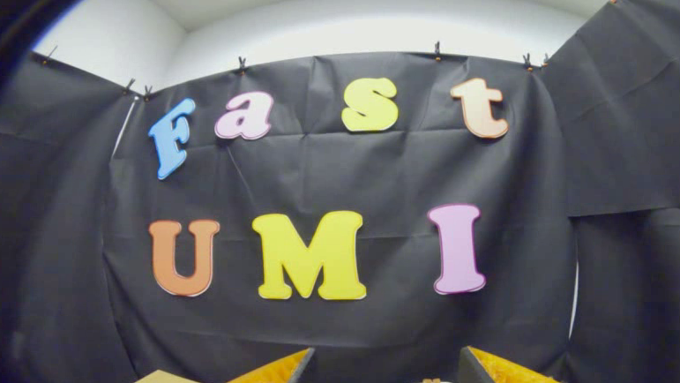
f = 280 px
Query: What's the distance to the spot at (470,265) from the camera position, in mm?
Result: About 738 mm
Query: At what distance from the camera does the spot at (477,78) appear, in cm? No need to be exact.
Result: About 94 cm
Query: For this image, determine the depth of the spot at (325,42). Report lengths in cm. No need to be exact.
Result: About 119 cm
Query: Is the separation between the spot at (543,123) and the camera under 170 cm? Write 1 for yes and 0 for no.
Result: 1
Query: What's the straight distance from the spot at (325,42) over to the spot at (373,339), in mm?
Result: About 1409 mm
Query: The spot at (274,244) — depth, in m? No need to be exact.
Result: About 0.86 m
